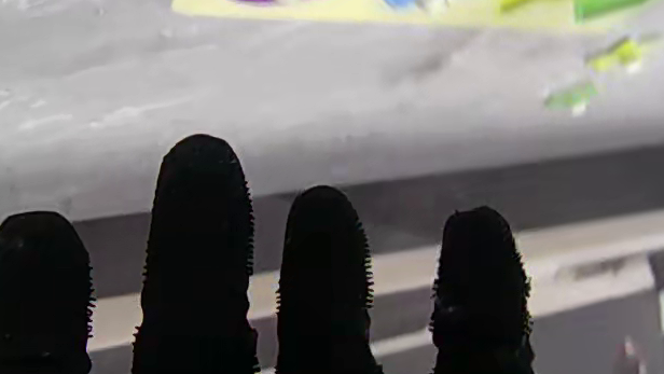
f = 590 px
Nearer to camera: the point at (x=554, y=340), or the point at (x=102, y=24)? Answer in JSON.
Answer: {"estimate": "point at (x=102, y=24)"}
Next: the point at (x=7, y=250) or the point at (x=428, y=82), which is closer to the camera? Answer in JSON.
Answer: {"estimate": "point at (x=7, y=250)"}
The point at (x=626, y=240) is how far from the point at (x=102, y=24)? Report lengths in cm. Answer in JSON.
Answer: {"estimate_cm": 77.3}
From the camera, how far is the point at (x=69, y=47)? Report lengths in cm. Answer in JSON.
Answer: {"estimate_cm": 20.7}
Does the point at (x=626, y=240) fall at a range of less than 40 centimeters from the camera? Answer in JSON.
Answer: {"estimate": false}
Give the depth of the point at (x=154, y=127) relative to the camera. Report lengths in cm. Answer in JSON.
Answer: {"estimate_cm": 30.7}
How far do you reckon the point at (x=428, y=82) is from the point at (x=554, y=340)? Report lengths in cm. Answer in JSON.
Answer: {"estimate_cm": 47.8}
